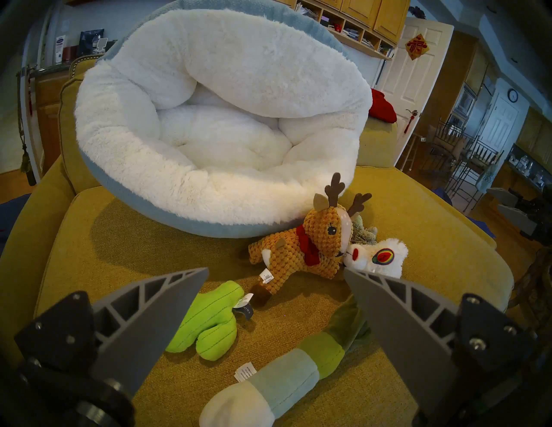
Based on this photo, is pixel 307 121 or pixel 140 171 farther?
pixel 307 121

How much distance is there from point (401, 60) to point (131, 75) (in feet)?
9.739

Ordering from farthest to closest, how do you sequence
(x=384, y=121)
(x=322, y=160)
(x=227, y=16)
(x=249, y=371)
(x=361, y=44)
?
1. (x=361, y=44)
2. (x=384, y=121)
3. (x=322, y=160)
4. (x=227, y=16)
5. (x=249, y=371)

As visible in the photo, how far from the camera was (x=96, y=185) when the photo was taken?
0.446m

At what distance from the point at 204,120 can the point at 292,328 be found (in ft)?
1.354

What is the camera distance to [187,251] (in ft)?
1.030

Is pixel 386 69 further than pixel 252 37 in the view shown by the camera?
Yes

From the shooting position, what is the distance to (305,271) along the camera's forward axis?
29.9 centimetres

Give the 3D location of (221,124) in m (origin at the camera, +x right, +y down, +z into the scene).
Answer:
(-0.113, -0.190, 0.425)

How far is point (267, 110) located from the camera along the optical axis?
0.385m

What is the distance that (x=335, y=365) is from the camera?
194 millimetres

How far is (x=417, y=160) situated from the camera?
302.0 centimetres

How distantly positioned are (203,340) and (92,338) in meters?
0.179

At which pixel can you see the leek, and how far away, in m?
(269, 384), 0.162 m

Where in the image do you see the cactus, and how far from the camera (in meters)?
[208, 325], 0.211 meters

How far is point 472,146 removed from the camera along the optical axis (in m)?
2.817

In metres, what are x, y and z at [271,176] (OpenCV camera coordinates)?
(-0.006, -0.059, 0.323)

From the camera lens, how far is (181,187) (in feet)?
0.821

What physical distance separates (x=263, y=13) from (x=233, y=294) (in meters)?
0.364
